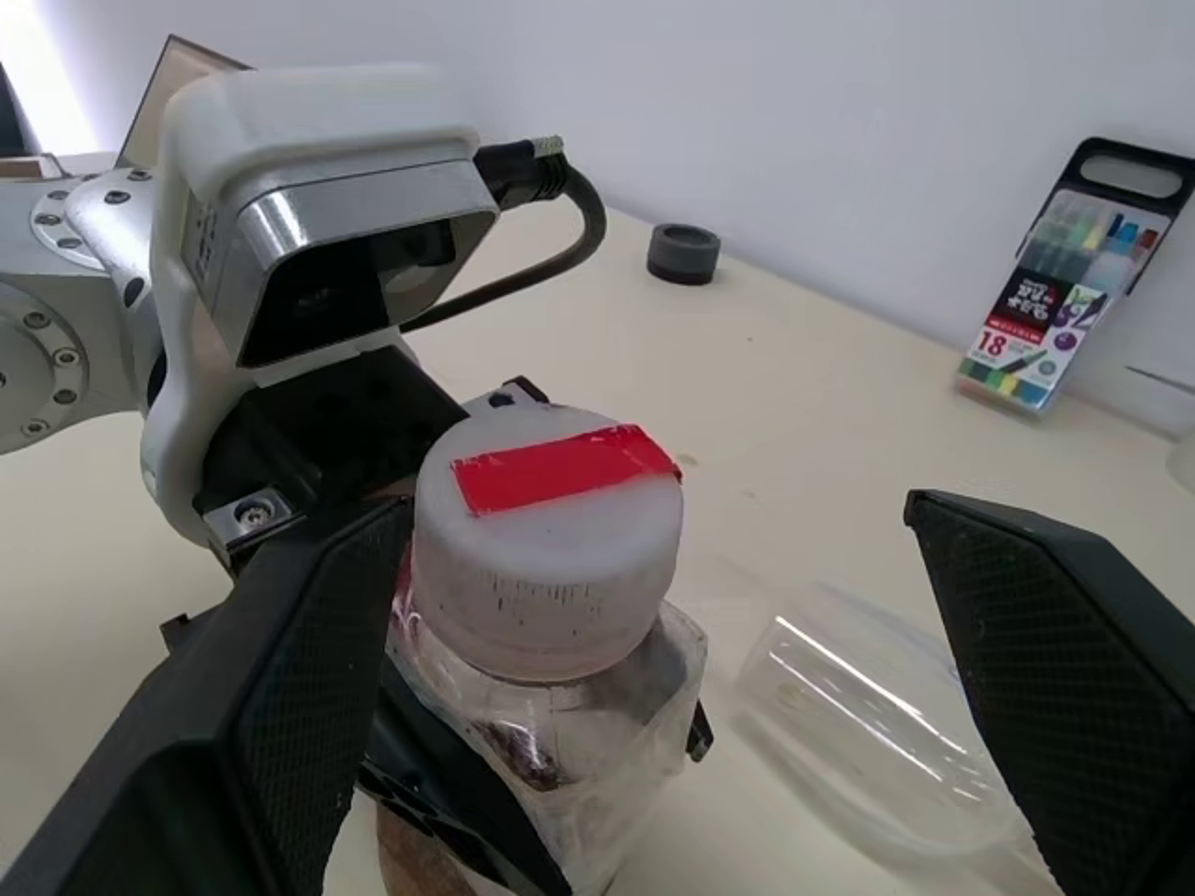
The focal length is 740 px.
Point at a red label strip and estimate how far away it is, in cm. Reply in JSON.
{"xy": [505, 480], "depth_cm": 10.6}
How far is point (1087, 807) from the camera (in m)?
0.067
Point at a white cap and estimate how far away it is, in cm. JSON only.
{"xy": [542, 592], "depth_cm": 9.8}
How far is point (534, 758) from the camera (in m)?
0.114
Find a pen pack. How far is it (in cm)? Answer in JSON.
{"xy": [1102, 224], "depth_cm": 52.8}
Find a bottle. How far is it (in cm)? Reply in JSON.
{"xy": [536, 635], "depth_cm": 10.3}
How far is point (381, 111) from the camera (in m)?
0.109
